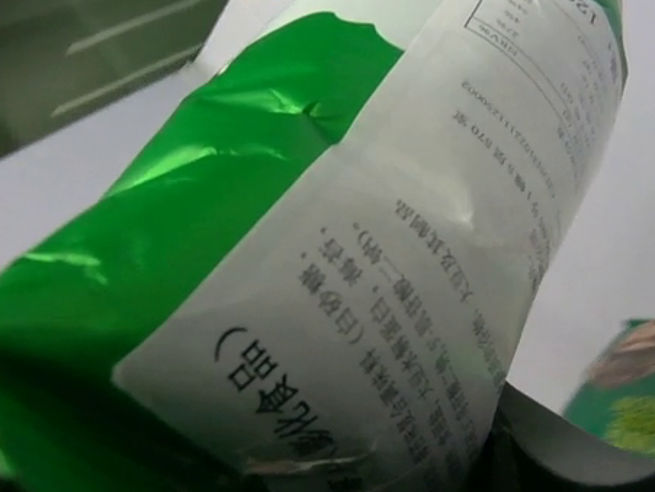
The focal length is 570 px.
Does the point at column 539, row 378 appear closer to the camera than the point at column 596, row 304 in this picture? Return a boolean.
false
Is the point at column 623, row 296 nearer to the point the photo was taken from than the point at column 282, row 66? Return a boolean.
false
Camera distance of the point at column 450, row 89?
approx. 9.0 cm
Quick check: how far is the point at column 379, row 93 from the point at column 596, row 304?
approx. 65.1 cm
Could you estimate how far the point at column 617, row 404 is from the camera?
approx. 35.8 cm
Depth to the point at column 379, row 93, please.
approx. 8.5 cm
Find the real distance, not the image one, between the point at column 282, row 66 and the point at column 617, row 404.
approx. 36.2 cm
